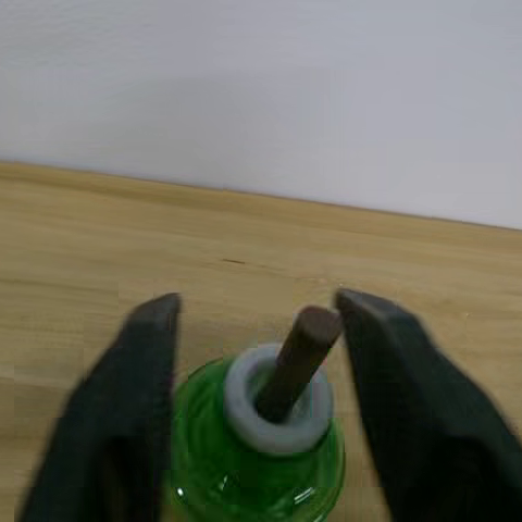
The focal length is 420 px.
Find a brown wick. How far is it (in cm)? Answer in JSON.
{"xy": [296, 359], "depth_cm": 8.4}
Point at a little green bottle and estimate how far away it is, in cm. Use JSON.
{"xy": [257, 456], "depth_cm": 8.0}
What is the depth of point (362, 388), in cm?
8.5
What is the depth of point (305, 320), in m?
0.081
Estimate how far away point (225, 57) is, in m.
0.231
